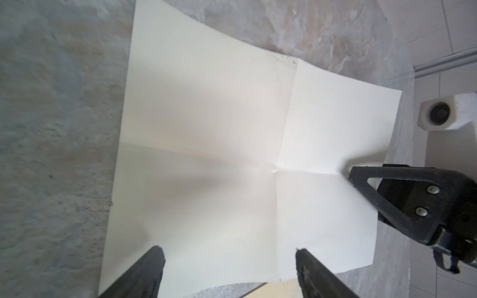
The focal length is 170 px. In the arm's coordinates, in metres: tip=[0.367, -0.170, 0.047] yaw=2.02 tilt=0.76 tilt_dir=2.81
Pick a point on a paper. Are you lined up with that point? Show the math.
Paper: at (246, 128)
Where the gripper would land if it went straight down: (200, 233)
Offset right in the picture ≈ 0.039 m
Offset up in the picture ≈ 0.078 m
Picture right, in the arm's axes = (cos(yaw), sin(yaw)) = (cos(2.02), sin(2.02)) = (-0.434, 0.901)
Picture up, in the arm's axes = (-sin(yaw), cos(yaw)) = (-0.901, -0.434)
Move = offset right × picture right + offset up × picture up = 0.039 × (-0.434, 0.901) + 0.078 × (-0.901, -0.434) = (-0.087, 0.001) m
New position = tip + move = (0.367, -0.170) + (-0.087, 0.001) = (0.280, -0.169) m
Length of the move = √((-0.087)² + 0.001²) = 0.087 m
Lined up (within 0.02 m)? 0.087 ≥ 0.02, so no
